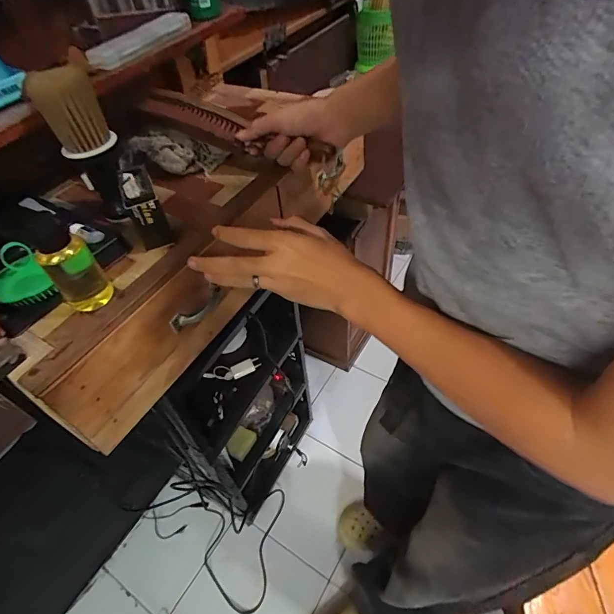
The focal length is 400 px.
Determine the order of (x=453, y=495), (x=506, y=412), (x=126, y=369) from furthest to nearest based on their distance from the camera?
(x=453, y=495) > (x=126, y=369) > (x=506, y=412)

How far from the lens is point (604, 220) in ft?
0.45

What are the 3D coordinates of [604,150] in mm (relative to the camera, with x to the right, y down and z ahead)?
(98, -52, 133)

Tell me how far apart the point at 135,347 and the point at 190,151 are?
26.1 centimetres

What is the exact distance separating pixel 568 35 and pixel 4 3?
56.0cm

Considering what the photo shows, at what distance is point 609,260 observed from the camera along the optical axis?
0.472 ft

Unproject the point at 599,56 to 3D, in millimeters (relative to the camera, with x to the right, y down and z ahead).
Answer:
(92, -79, 128)

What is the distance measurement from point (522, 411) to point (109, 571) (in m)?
1.21

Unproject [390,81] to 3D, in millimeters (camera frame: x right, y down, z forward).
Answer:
(89, -239, 427)

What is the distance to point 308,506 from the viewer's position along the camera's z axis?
108.6cm

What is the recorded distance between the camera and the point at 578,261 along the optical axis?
6.44 inches

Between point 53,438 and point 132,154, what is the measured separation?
45.5 cm

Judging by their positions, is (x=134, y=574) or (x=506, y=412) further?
(x=134, y=574)

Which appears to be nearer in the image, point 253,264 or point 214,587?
point 253,264

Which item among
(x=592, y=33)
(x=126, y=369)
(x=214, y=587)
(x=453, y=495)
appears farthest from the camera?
(x=214, y=587)

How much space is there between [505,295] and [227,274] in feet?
0.82

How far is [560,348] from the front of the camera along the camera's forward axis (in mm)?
278

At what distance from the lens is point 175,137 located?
19.75 inches

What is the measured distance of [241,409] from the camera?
77.5 centimetres

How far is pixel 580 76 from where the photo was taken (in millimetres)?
134

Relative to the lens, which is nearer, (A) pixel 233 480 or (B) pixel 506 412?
(B) pixel 506 412

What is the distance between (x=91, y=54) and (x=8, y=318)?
0.33 metres

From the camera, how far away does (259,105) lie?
0.67m
